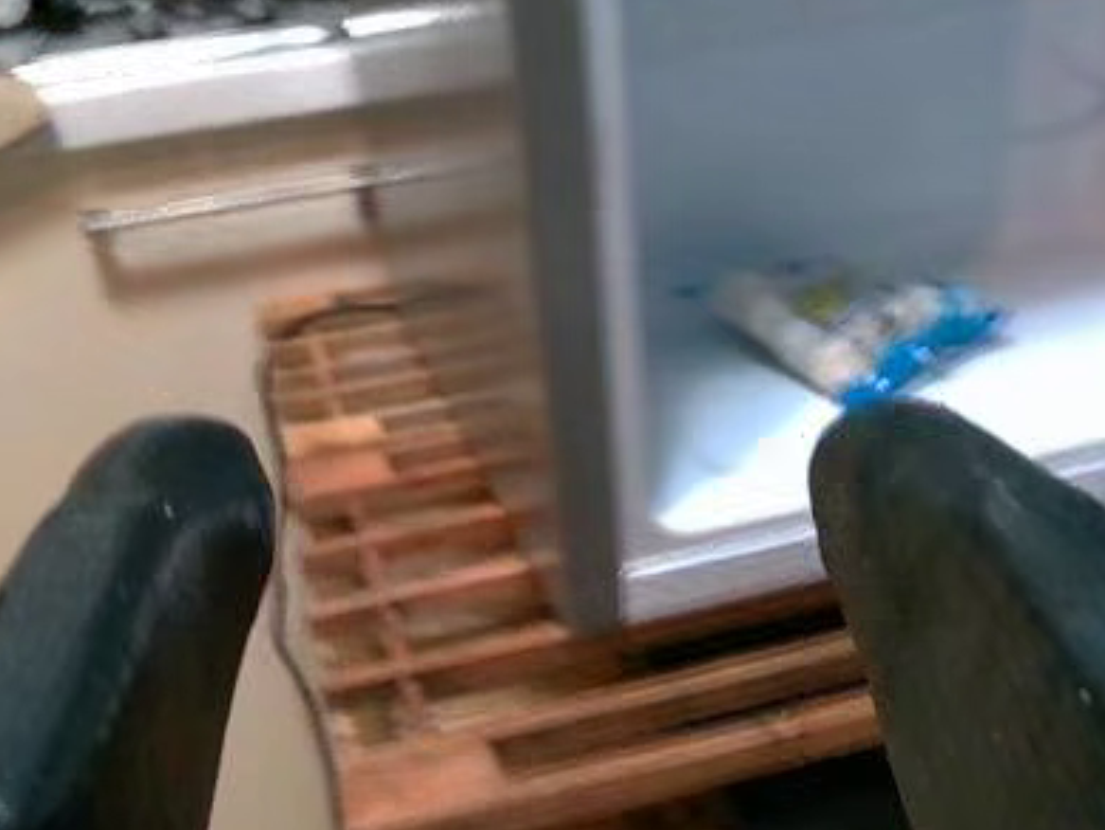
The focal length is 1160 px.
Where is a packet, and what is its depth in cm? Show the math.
Location: (856, 328)
Edges: (717, 317), (969, 356)
Span in the image = √((969 − 717)² + (356 − 317)²) = 255 px
True span ≈ 11.4 cm
Distance from the camera = focal length × true span / span in the image = 1160 × 11.4 / 255 = 51.9 cm
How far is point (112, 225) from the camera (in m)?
0.77
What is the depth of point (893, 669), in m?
0.09
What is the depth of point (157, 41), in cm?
78.3
